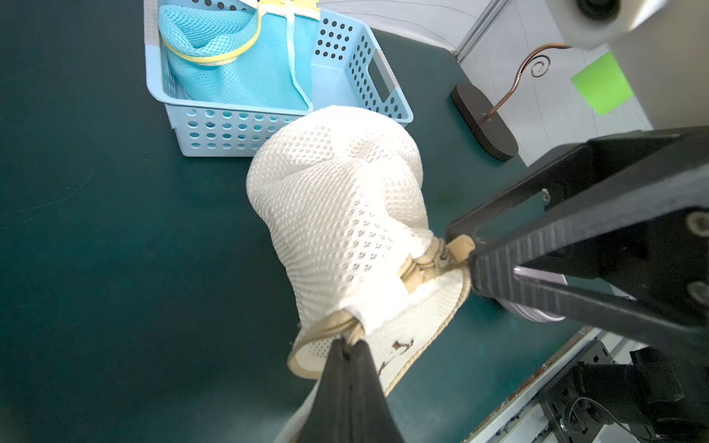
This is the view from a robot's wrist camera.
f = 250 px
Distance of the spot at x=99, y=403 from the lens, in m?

It's about 0.175 metres away.

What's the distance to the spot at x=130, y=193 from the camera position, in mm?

It's 239 millimetres away.

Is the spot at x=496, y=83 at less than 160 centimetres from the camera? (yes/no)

Yes.

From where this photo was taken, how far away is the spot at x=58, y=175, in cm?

I'd estimate 22.2 centimetres.

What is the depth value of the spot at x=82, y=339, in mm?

It's roughly 185 millimetres from the lens.

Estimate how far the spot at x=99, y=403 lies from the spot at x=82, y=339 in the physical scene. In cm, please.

roughly 4.5 centimetres

